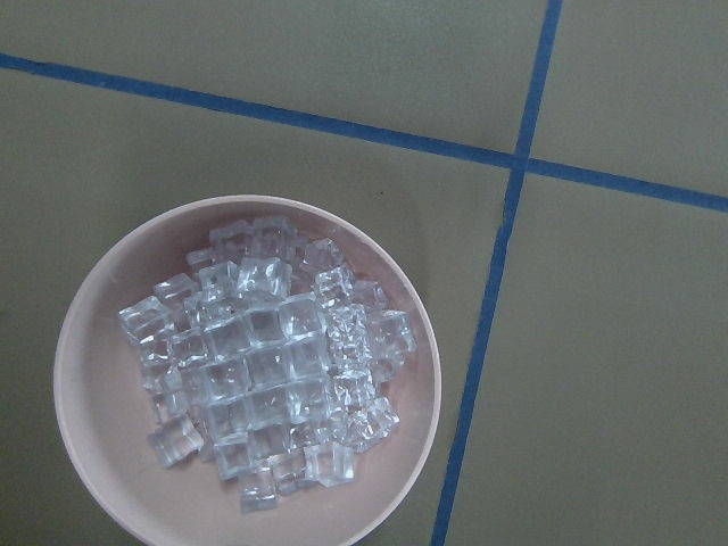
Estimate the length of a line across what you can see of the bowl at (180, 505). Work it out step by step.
Real size ≈ 20.1 cm
Edges: (55, 370), (439, 370)
Apparent size = 439 - 55 = 384 px
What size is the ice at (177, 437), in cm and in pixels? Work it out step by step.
Real size ≈ 2.8 cm
Edges: (156, 452), (193, 428)
Apparent size = sqrt((193 - 156)^2 + (452 - 428)^2) = 44 px
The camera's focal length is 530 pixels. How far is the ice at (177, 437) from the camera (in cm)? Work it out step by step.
Distance from the camera = focal length * real size / apparent size = 530 * 2.8 / 44 = 33.7 cm
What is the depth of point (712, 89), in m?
0.36
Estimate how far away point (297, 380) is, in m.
0.31
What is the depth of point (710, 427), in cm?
38.1
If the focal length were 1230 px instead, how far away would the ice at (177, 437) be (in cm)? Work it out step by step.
Distance from the camera = focal length * real size / apparent size = 1230 * 2.8 / 44 = 78.3 cm
